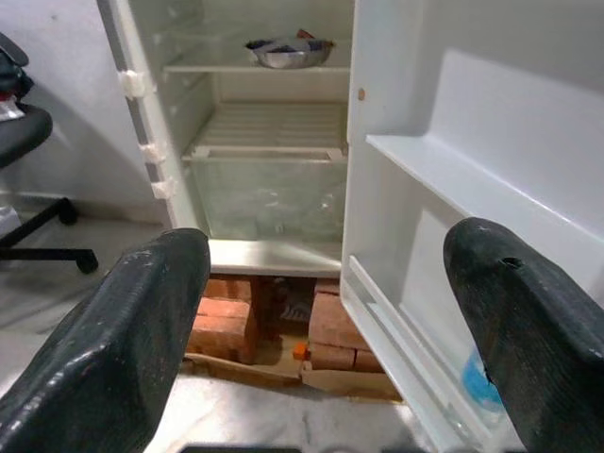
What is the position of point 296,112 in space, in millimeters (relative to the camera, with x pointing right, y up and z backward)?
(-23, 286, -936)

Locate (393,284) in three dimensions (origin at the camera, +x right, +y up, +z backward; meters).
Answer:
(0.162, -0.105, -0.706)

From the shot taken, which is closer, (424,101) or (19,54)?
(424,101)

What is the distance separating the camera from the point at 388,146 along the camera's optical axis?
502 mm

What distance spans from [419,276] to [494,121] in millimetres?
301

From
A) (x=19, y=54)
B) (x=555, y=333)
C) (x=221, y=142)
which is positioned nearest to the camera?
(x=555, y=333)

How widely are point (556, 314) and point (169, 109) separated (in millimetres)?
800

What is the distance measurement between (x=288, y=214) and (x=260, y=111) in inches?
10.65

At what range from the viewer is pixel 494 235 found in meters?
0.083

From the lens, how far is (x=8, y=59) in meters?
0.961

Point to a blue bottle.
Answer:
[480,385]

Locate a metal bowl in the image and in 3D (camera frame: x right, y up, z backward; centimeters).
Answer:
(288,49), at (-3.1, 31.6, -66.4)

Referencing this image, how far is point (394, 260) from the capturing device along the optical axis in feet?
2.242

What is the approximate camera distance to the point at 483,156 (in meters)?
0.433

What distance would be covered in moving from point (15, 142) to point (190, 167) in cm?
48.0

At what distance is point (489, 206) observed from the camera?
38.7 centimetres

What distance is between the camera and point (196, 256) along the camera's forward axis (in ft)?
0.291

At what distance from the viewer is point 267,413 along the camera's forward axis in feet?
2.871

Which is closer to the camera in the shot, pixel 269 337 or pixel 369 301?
pixel 369 301
